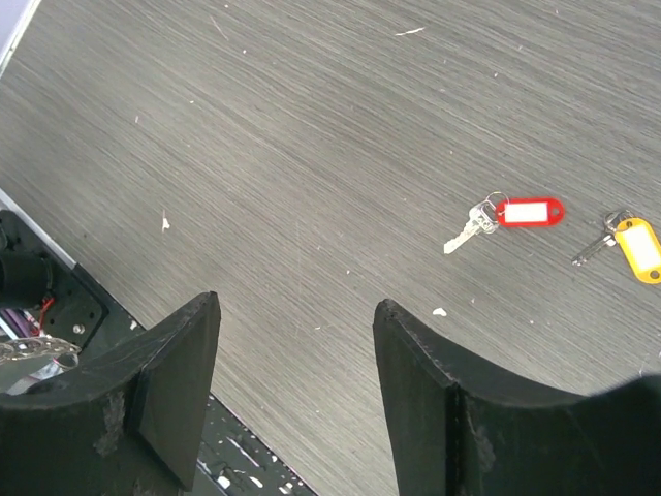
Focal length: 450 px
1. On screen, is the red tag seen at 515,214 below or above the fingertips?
above
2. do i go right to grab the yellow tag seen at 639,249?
yes
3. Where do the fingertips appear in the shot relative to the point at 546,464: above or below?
above
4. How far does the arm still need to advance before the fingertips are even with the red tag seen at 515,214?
16.2 centimetres
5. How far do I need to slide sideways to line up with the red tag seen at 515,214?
right 16.8 centimetres
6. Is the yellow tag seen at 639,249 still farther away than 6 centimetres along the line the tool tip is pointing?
yes
